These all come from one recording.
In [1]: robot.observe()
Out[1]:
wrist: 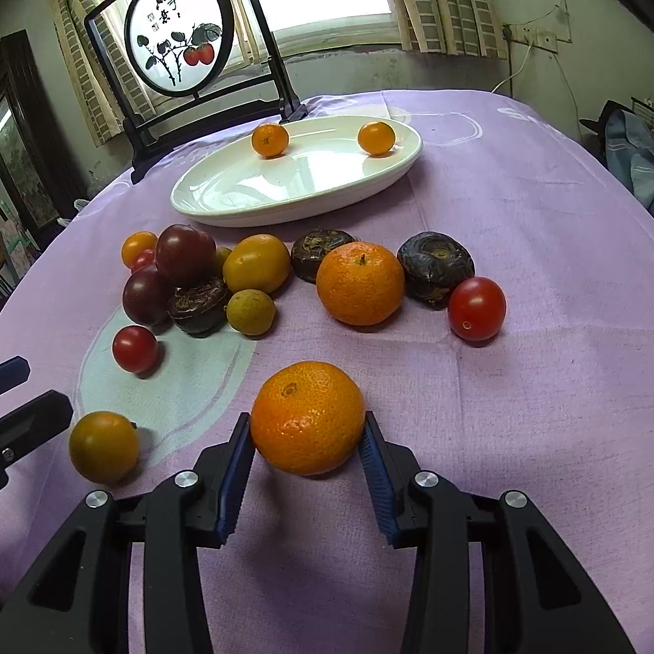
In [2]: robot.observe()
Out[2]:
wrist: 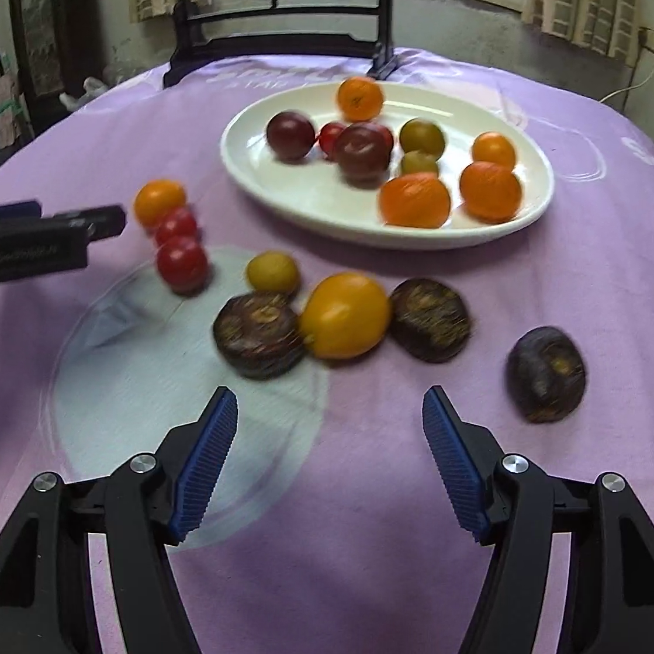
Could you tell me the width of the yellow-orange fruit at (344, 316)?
About 4 centimeters
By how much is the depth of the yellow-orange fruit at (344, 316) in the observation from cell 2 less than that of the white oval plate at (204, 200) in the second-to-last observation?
14 centimeters
